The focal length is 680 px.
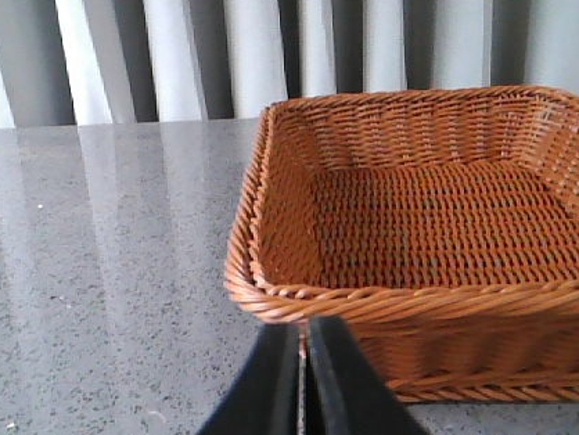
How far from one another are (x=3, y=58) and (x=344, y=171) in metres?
0.433

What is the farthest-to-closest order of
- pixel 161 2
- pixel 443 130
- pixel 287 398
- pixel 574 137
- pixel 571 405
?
pixel 161 2, pixel 443 130, pixel 574 137, pixel 571 405, pixel 287 398

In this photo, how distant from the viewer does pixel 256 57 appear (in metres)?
0.758

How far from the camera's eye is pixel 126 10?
761 mm

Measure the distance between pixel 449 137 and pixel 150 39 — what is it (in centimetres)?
38.1

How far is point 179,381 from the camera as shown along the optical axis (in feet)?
1.059

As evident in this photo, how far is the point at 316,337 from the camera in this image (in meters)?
0.105

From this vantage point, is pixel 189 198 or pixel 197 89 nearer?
pixel 189 198

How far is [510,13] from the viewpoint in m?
0.759

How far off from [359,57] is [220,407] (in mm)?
729

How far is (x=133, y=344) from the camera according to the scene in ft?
1.169

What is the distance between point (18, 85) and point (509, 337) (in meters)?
0.674

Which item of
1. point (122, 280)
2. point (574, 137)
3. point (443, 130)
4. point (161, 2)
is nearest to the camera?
point (122, 280)

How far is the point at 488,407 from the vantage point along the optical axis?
28.9 centimetres

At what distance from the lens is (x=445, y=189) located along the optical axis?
0.499 meters

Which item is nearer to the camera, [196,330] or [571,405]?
[571,405]

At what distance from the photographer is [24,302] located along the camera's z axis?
0.409 meters

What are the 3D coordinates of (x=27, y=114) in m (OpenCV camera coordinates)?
(-0.300, -0.118, 0.789)

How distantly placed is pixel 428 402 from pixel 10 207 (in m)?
0.398

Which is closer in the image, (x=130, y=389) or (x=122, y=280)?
(x=130, y=389)

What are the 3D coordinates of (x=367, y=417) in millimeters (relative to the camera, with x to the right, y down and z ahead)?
(9, 23, 80)

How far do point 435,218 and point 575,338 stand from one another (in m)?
0.201

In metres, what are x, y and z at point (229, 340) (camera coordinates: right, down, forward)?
(-0.031, 0.063, 0.353)
